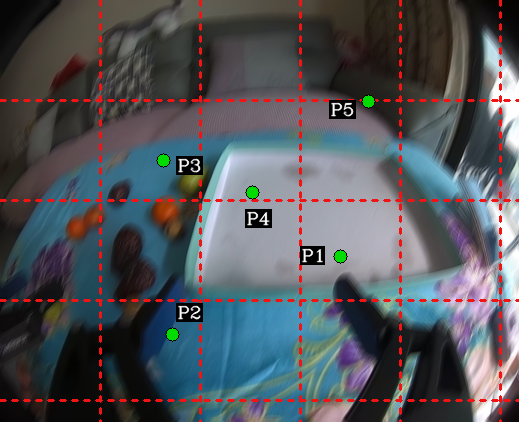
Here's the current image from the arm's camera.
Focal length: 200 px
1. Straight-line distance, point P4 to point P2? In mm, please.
191 millimetres
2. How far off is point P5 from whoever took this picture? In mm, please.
553 millimetres
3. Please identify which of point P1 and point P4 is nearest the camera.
point P1
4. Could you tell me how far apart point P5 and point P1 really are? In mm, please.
689 millimetres
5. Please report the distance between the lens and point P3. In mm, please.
338 millimetres
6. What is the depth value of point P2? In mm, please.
141 millimetres
